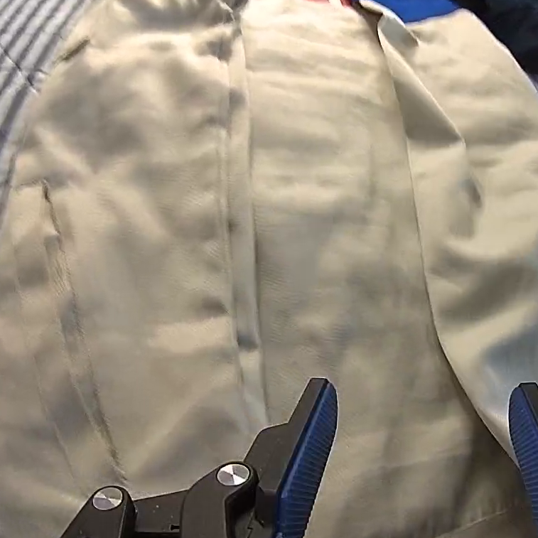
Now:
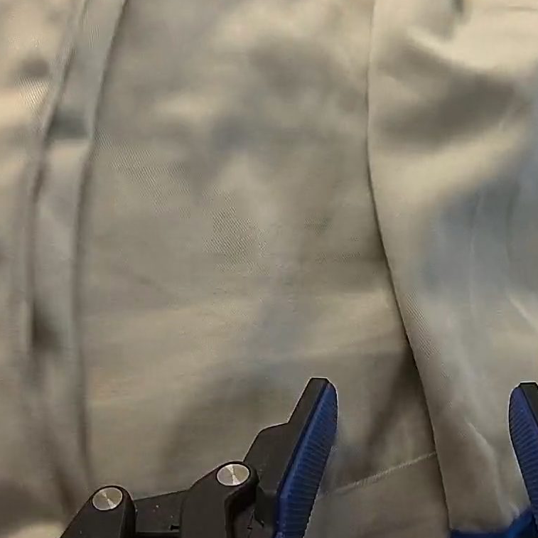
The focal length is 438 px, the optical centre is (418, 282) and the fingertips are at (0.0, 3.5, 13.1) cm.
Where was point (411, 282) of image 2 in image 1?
[483, 401]
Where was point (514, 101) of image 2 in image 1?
[526, 272]
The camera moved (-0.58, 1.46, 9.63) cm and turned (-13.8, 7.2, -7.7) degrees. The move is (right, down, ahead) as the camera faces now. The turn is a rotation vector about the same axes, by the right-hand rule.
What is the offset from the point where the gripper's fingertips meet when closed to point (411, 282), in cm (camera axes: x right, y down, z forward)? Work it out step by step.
In image 1: (483, 401)
Lens distortion: too large to triangulate
Depth by eye: about 15.7 cm
Right of the camera = (x - centre x) * depth / focal length = (411 - 418) * 15.7 / 438 = -0.3 cm
Down from the camera = (y - centre y) * depth / focal length = (282 - 282) * 15.7 / 438 = 0.0 cm
Offset = (right, down, depth) - fingertips = (-0.3, 0.0, 15.7) - (0.0, 3.5, 13.1) = (-0.3, -3.5, 2.6) cm
Between the fingers? no
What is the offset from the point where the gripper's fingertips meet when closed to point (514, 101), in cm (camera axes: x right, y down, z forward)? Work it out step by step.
In image 1: (526, 272)
Lens distortion: too large to triangulate
Depth by eye: about 17.7 cm
Right of the camera: about 4.2 cm
Down from the camera: about -8.0 cm
Offset = (right, down, depth) - fingertips = (4.2, -8.0, 17.7) - (0.0, 3.5, 13.1) = (4.2, -11.5, 4.6) cm
Between the fingers? no
